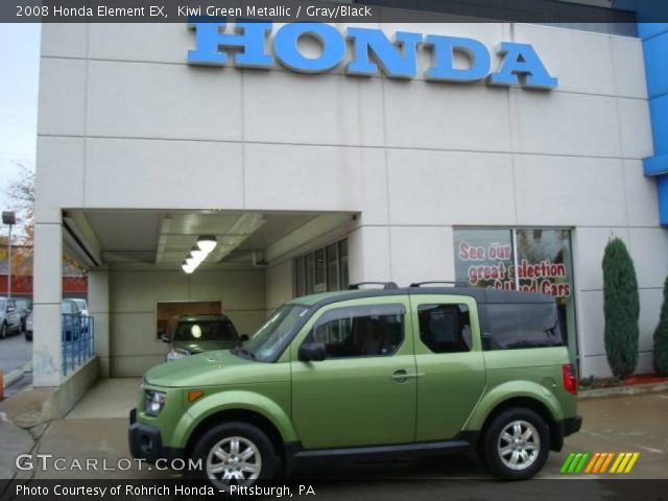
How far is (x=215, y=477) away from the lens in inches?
223

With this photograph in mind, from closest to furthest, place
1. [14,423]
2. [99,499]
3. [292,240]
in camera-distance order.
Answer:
1. [99,499]
2. [14,423]
3. [292,240]

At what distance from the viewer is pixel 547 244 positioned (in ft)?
39.4

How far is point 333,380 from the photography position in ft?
19.7

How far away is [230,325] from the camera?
14328mm

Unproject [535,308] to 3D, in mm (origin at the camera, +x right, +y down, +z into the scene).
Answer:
(2192, 629, 6887)

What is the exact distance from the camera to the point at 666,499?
232 inches

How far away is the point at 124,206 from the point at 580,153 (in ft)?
27.5

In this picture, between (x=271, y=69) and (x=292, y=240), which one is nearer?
(x=271, y=69)

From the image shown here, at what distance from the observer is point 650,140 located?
12805 millimetres

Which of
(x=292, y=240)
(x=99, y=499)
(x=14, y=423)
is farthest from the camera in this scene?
(x=292, y=240)

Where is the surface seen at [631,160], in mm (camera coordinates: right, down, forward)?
(5899, -1787, 12562)

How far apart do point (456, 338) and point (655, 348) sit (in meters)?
7.31

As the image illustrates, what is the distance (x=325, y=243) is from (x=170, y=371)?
287 inches

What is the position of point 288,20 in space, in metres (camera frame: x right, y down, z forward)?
(-0.77, -3.91, 10.78)

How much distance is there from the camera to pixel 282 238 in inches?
604

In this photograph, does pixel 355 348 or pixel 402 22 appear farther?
pixel 402 22

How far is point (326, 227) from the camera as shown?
1203cm

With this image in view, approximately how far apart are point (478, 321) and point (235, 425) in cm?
270

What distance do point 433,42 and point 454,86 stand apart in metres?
0.86

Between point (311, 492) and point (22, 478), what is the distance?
2982 mm

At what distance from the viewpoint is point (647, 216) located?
12.6 meters

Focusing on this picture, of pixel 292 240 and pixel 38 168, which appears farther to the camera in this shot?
pixel 292 240
